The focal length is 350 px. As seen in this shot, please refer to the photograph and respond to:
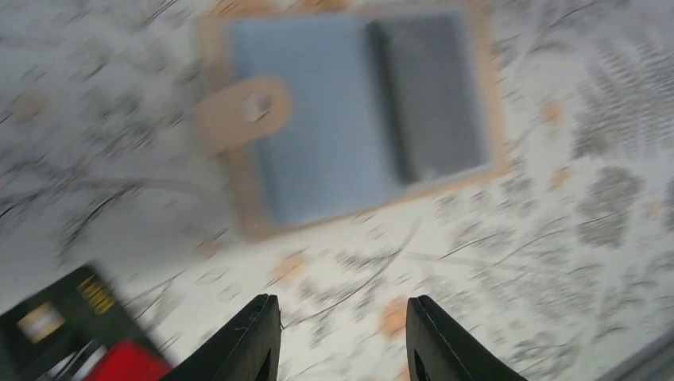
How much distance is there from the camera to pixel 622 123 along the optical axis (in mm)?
248

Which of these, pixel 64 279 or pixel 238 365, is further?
pixel 64 279

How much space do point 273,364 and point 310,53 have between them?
0.436ft

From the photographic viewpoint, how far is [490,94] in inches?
8.22

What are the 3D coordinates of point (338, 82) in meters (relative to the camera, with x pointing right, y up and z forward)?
(0.000, 0.052, 0.167)

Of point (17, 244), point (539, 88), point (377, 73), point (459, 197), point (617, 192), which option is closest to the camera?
point (17, 244)

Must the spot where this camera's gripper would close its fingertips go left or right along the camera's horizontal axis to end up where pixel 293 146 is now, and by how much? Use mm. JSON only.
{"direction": "left", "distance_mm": 23}

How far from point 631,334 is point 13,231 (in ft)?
1.224

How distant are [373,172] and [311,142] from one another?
3.5cm

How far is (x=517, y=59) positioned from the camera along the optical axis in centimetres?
21.6

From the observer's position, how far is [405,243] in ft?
0.622

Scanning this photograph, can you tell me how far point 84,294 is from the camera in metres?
0.140

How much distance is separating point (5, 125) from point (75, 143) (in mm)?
23

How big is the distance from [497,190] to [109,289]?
0.209 m

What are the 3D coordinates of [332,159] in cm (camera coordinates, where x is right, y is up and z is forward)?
(-0.3, 1.4, 16.6)

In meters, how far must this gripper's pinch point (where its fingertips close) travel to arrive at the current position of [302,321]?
0.084

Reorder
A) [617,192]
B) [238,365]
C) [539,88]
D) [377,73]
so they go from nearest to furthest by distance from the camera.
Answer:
1. [238,365]
2. [377,73]
3. [539,88]
4. [617,192]

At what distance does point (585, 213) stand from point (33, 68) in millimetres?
315

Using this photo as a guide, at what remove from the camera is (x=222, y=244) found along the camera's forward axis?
0.519ft

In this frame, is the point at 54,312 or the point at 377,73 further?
the point at 377,73

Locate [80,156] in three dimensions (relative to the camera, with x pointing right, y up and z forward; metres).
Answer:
(-0.106, 0.014, 0.140)

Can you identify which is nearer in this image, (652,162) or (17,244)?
(17,244)

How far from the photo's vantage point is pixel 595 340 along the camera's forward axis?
0.239 m

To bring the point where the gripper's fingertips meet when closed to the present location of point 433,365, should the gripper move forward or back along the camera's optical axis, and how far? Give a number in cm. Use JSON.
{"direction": "back", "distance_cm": 2.4}

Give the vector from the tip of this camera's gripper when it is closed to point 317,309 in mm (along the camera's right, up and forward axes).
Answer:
(-12, -26, 78)

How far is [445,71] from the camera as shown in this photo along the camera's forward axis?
0.633ft

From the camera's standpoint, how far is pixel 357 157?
170 mm
